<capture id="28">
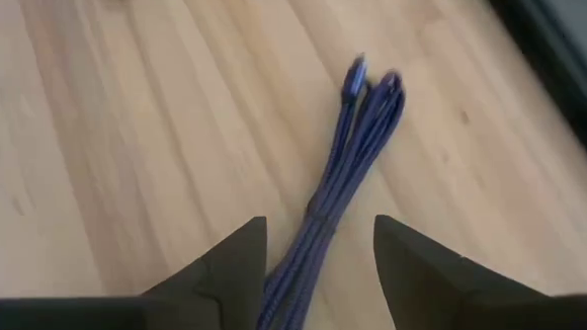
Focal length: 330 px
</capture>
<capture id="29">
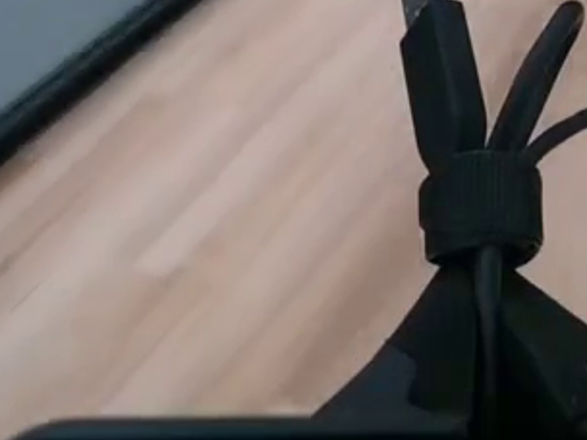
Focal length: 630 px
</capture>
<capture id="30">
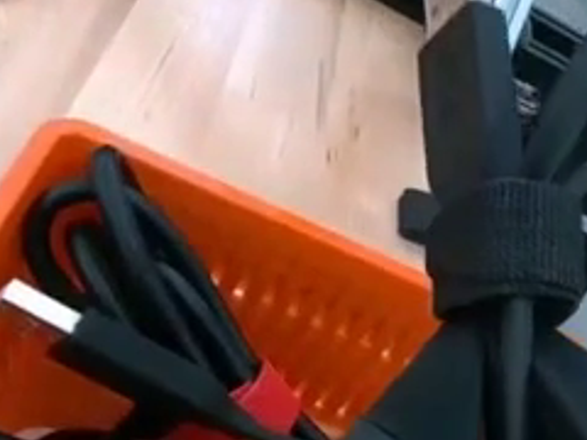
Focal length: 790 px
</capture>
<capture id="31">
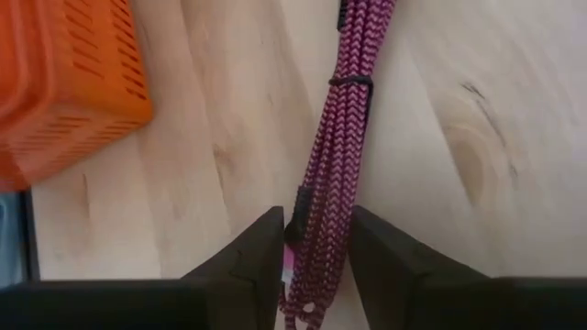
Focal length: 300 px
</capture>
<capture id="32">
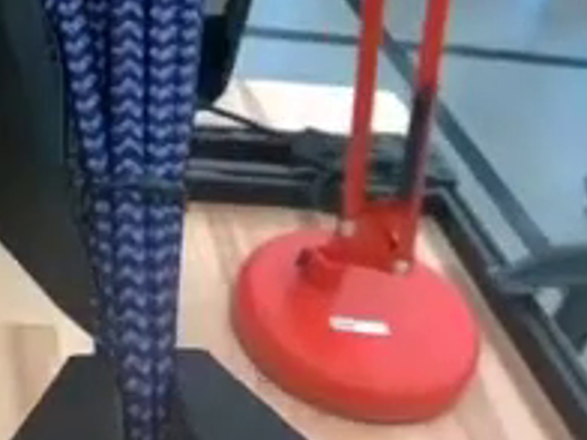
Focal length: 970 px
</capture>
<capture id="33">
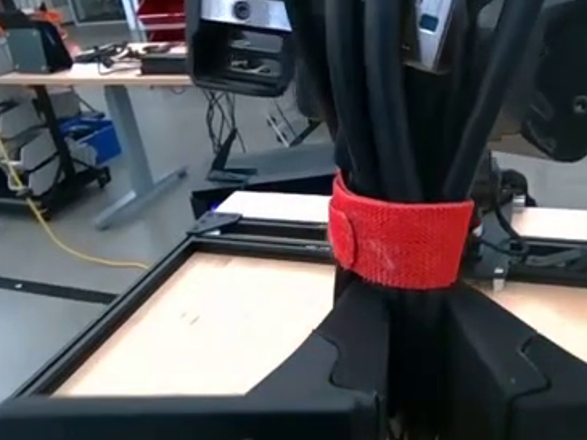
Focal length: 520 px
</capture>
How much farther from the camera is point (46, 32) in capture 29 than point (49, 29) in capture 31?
201.6 cm
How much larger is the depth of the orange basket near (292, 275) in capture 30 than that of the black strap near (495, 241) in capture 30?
9.8 cm
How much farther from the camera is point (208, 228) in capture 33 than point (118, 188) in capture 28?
63.0 cm
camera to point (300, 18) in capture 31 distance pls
12.2 cm
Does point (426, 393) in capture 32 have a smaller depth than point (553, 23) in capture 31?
no
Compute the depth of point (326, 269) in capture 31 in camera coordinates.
9.3 cm
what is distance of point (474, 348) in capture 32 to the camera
61.4 cm
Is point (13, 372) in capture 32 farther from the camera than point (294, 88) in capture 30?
yes
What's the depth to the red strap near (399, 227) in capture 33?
8.6 cm
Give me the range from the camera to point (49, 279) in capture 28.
14.0 cm
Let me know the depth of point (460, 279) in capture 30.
10.2 cm
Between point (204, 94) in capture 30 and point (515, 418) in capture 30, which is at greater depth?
point (204, 94) in capture 30
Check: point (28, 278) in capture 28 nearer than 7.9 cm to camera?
no
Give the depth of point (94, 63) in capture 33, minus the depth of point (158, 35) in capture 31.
241.3 cm
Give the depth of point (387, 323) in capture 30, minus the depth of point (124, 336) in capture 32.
10.0 cm
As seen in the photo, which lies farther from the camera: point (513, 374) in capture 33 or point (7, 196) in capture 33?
point (7, 196) in capture 33
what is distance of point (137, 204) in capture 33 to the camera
310.1 cm
